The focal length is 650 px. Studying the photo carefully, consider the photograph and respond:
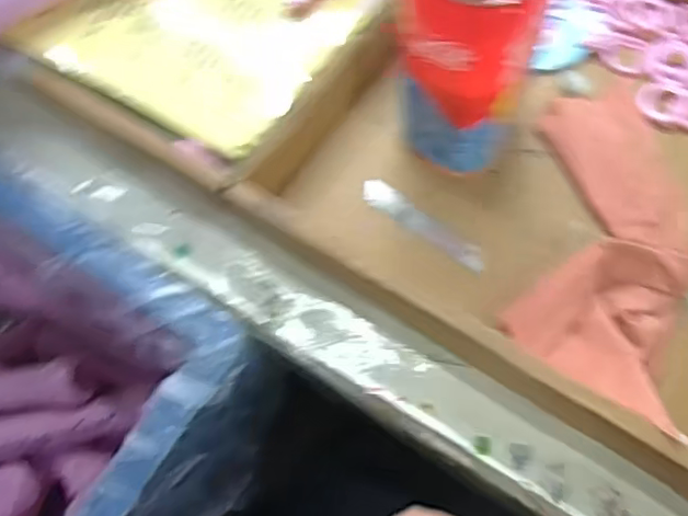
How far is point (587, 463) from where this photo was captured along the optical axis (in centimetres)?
39.8

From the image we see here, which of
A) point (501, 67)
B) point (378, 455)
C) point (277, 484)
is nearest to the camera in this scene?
point (501, 67)

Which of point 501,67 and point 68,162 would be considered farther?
point 68,162

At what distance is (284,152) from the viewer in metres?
0.447

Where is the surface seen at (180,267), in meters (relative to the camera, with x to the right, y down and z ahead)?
(-0.108, 0.006, 0.463)

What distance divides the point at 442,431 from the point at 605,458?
4.11 inches

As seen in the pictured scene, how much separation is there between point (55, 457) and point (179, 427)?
1.113ft

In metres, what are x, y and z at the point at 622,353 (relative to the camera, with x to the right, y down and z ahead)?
(0.173, 0.059, 0.389)

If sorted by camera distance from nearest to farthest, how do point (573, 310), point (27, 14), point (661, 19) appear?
point (573, 310) → point (27, 14) → point (661, 19)

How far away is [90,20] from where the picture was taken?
467 mm

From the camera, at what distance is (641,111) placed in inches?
18.84

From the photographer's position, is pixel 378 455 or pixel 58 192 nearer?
pixel 58 192

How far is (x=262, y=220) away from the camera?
1.362 feet

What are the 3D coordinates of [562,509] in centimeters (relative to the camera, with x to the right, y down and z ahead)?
(13.3, 15.2, 38.9)

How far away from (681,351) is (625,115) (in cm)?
18.5

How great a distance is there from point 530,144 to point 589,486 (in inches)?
9.47

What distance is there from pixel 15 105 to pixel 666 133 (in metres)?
0.486

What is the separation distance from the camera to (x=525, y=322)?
1.345ft

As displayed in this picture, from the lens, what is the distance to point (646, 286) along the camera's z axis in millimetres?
409

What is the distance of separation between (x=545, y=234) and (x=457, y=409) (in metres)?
0.137

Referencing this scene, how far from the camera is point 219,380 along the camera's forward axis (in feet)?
1.364

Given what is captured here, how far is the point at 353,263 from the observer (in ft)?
1.307

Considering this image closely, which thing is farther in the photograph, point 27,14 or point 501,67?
point 27,14
